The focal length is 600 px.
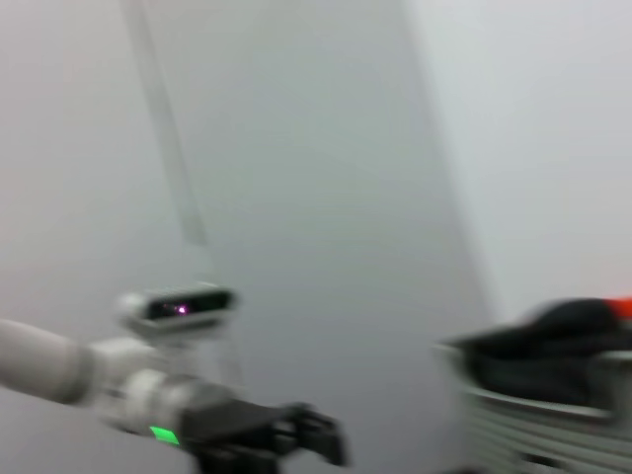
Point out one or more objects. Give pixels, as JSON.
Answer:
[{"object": "box", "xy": [553, 405]}]

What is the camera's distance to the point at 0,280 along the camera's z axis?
73.1cm

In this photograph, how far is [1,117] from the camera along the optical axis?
0.756 metres

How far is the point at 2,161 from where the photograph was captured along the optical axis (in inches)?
29.51
